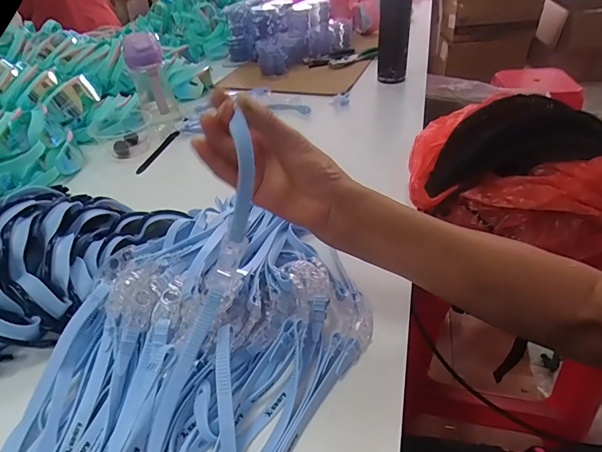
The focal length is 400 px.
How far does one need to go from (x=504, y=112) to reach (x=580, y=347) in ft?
0.890

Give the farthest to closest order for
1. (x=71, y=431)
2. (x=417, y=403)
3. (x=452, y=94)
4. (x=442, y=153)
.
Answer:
(x=452, y=94), (x=417, y=403), (x=442, y=153), (x=71, y=431)

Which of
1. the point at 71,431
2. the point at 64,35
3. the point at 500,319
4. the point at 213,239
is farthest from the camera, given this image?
the point at 64,35

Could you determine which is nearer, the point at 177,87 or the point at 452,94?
the point at 177,87

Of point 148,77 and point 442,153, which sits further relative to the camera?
point 148,77

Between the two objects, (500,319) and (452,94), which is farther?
(452,94)

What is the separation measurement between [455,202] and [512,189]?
0.066 m

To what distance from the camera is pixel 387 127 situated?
0.907 metres

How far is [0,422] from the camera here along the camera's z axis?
1.222 feet

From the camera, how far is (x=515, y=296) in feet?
1.178

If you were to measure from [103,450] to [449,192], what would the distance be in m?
0.436

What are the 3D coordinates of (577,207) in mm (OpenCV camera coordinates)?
(296, -20, 433)

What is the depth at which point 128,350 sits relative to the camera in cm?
35.8

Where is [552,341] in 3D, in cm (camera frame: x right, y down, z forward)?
(23.0, 10.6, 37.0)

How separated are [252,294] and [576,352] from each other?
0.993 ft

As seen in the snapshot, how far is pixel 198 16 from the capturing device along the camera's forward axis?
4.137 ft

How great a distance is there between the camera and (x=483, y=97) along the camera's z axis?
4.818 ft

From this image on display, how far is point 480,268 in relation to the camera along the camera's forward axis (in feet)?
1.188

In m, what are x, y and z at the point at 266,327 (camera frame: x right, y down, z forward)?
(-0.033, 0.095, 0.378)

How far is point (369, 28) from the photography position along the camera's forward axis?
127.3cm

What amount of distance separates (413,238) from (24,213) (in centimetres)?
42.0

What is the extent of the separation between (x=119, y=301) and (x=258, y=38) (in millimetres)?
928

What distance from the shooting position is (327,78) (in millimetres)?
1047
